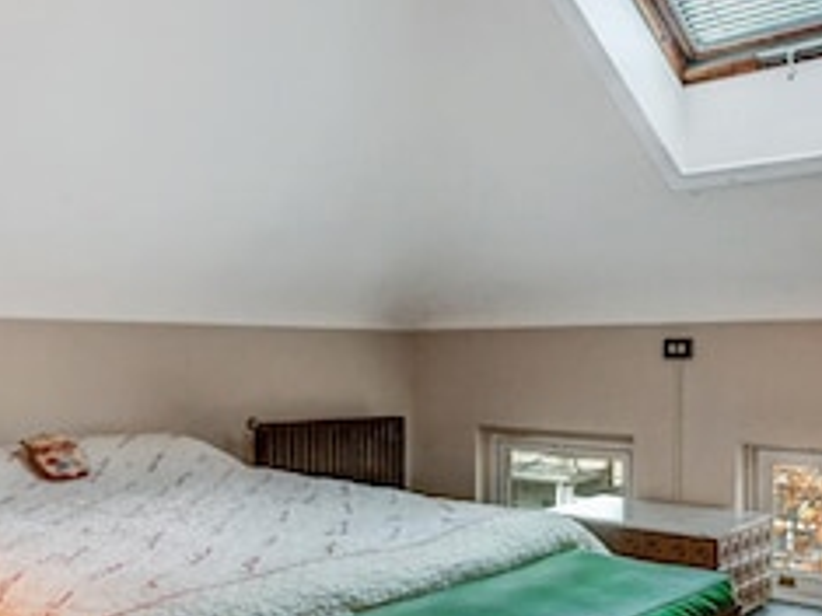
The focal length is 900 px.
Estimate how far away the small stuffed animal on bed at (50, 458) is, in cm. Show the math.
Edges: (21, 457), (86, 458)
Physical size ~ 23.9 cm
Apparent size = sqrt((86 - 21)**2 + (458 - 457)**2) = 65 px
Distance from the camera = focal length * physical size / apparent size = 900 * 23.9 / 65 = 330.9 cm
